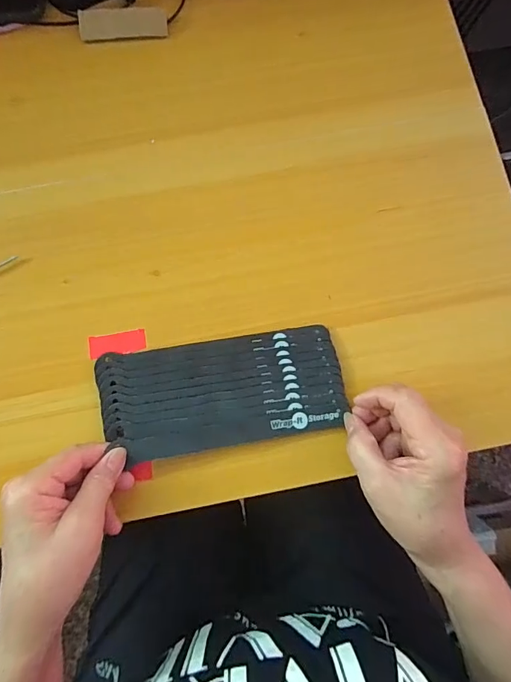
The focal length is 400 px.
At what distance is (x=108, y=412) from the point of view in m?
0.34

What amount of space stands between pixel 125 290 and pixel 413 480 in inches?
10.36

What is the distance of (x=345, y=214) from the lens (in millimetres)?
361

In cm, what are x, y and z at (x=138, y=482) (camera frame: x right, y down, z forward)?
(-9.6, 11.0, 34.3)

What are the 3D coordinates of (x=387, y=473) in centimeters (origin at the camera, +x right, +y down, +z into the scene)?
(8.8, 8.5, 30.1)

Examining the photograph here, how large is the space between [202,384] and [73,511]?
0.12 metres

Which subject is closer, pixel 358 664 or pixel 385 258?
pixel 358 664

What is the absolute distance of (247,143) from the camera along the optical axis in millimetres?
358

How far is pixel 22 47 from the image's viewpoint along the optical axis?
33.9cm

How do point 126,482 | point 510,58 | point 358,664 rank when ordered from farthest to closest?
point 510,58
point 126,482
point 358,664

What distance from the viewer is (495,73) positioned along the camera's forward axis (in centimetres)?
94.6

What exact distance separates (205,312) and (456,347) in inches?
8.79

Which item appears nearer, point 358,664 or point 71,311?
point 358,664

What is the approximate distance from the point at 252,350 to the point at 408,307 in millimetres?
147

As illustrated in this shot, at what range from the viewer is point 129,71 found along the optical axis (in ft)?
1.15

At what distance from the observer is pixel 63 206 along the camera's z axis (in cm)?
35.4

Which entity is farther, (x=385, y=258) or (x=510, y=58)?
(x=510, y=58)

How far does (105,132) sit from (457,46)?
1.144 feet

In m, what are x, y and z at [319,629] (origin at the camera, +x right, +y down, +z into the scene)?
(0.045, 0.208, 0.346)

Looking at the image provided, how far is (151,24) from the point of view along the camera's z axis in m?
0.34

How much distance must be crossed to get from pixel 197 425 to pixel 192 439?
0.038ft

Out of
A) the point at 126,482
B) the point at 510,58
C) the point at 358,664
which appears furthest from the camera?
the point at 510,58

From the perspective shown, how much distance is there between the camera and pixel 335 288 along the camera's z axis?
0.36 m
